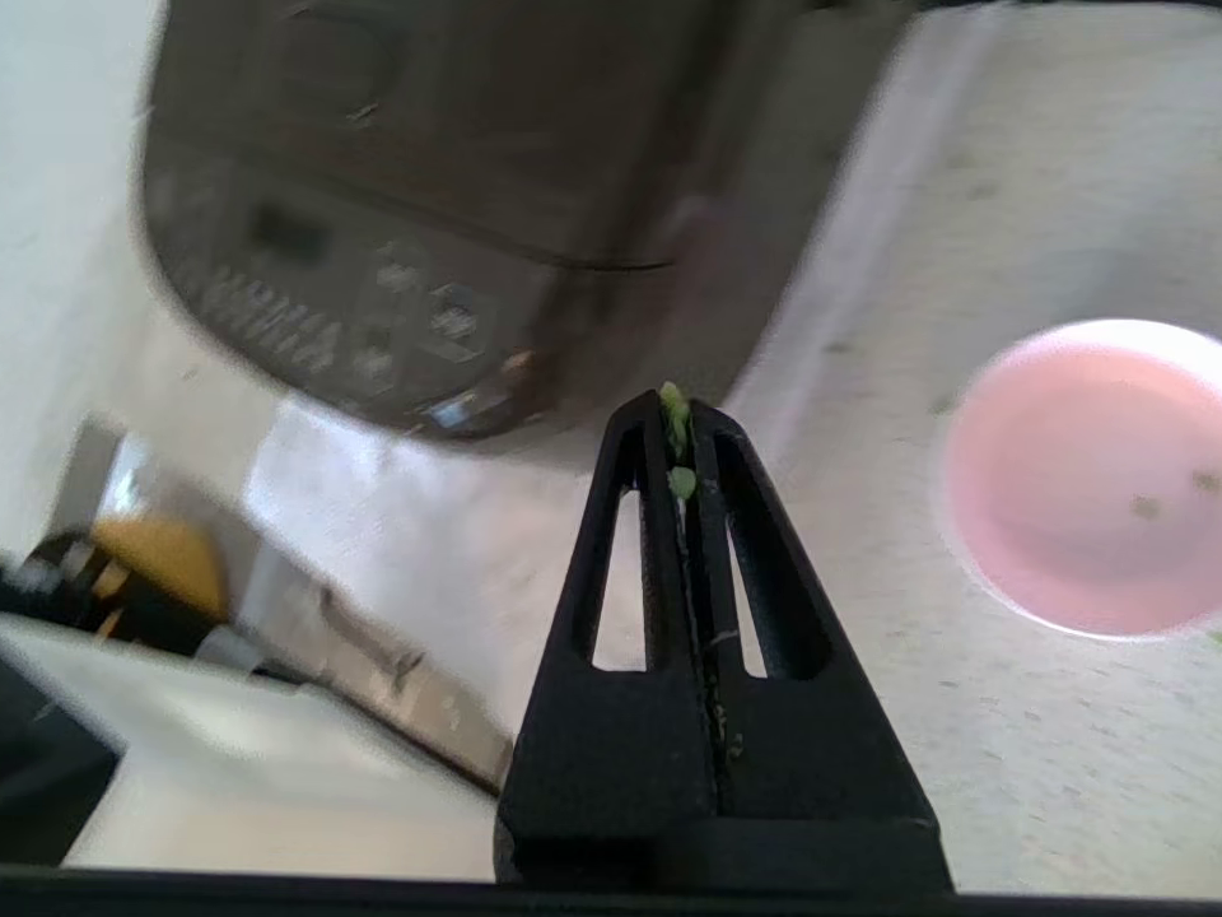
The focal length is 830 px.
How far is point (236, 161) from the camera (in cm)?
30.5
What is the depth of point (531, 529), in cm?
46.3
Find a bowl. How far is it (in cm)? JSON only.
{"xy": [1123, 479], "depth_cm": 33.7}
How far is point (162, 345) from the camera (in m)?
0.628
